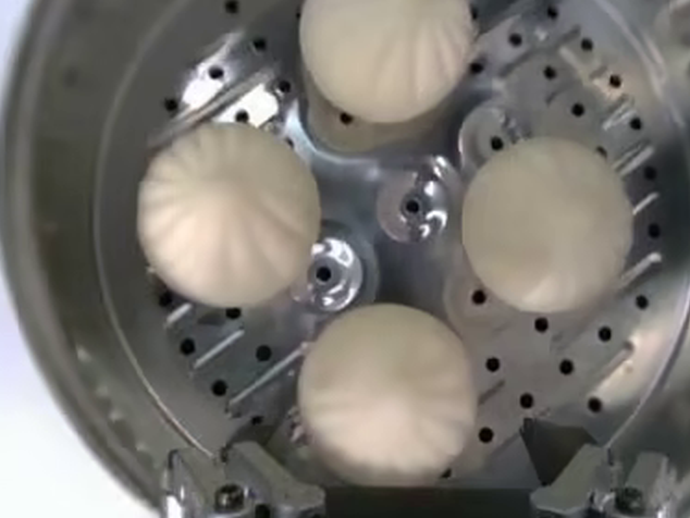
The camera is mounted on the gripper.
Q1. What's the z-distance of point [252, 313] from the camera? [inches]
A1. 10.7 in

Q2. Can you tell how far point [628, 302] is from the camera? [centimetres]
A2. 27.4 cm

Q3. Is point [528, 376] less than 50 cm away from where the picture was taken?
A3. yep

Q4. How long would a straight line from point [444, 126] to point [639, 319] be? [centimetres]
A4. 12.7 cm

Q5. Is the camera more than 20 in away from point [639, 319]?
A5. nope

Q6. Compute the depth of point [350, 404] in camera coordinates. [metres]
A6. 0.227 m

